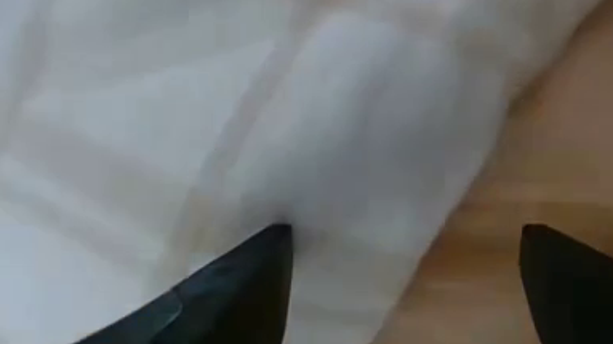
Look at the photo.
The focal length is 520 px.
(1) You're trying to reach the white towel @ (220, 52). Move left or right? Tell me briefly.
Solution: The white towel? left.
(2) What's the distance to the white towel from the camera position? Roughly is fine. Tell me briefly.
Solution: Roughly 0.11 m from the viewpoint.
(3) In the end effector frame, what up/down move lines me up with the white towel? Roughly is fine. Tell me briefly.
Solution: Offset is 0.04 m up.
